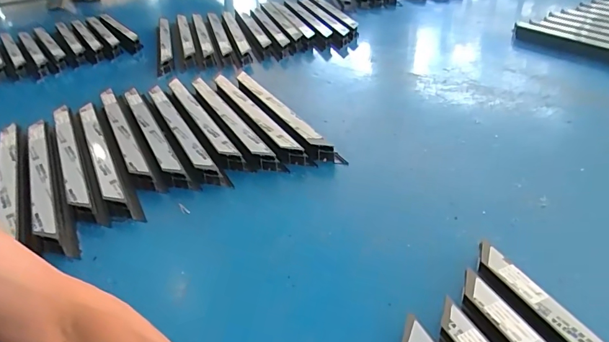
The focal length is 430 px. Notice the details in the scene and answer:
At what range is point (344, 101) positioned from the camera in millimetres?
1311

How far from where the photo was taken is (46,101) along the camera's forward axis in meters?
1.514

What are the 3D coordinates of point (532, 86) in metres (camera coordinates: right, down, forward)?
(0.681, -0.253, 1.284)

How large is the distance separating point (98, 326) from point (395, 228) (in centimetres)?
60.7

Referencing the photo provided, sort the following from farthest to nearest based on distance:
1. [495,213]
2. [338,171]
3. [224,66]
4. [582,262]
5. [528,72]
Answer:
[224,66], [528,72], [338,171], [495,213], [582,262]

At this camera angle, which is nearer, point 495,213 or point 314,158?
point 495,213

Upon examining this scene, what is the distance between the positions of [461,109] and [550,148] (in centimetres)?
26.2

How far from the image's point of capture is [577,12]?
1.579m

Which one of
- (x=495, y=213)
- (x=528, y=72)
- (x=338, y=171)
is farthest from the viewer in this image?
(x=528, y=72)

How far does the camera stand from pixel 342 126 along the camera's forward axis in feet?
3.916

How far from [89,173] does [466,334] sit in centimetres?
81.8

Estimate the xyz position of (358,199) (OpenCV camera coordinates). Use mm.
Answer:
(118, 63, 936)

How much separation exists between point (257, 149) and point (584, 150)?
0.756m

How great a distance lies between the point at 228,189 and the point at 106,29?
4.074ft

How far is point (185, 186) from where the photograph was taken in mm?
947

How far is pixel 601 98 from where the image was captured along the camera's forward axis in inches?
47.06

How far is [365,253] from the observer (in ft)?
2.632

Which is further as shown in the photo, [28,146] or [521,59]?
[521,59]

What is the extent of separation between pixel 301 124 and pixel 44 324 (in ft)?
2.599

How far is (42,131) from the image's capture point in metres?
1.108

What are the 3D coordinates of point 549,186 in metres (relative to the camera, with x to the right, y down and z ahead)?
(0.514, 0.033, 0.901)

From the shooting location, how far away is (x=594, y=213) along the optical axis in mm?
824
